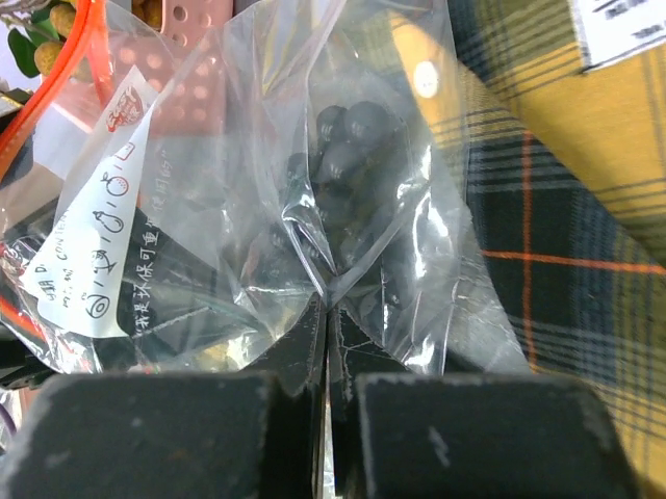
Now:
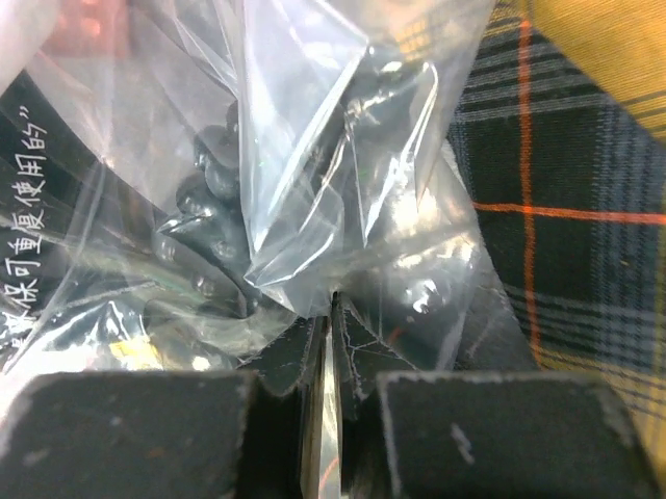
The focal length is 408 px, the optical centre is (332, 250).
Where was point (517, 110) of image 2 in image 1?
[521, 186]
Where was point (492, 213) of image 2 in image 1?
[500, 259]
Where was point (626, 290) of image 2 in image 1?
[594, 318]
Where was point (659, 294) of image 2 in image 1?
[616, 322]
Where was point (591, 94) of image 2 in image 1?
[569, 180]
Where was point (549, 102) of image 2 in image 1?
[542, 183]
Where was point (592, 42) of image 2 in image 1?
[573, 145]
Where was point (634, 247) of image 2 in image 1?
[598, 286]
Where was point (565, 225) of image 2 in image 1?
[552, 268]
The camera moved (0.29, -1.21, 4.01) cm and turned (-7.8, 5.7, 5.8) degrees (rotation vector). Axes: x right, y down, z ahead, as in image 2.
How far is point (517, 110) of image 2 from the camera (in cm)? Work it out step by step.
In image 1: (521, 186)
Lens distortion: small
Without the rotation = (521, 186) rotated by (7.8, -5.7, -5.8) degrees = (469, 114)
Shift in x = 469 - 517 = -48 px
Pixels from centre = 469 - 332 = 137 px
Depth = (focal length * move right - pixels from centre * move ahead) / shift = (408 * 0.29 - 137 * 4.01) / (-48) = (118.32 - 549.37) / (-48) = -431.05 / (-48) = 9.0 cm
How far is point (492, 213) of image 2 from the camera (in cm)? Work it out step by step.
In image 1: (500, 259)
Lens distortion: small
Without the rotation = (500, 259) rotated by (7.8, -5.7, -5.8) degrees = (453, 189)
Shift in x = 453 - 492 = -39 px
Pixels from centre = 453 - 332 = 121 px
Depth = (focal length * move right - pixels from centre * move ahead) / shift = (408 * 0.29 - 121 * 4.01) / (-39) = (118.32 - 485.21) / (-39) = -366.89 / (-39) = 9.4 cm
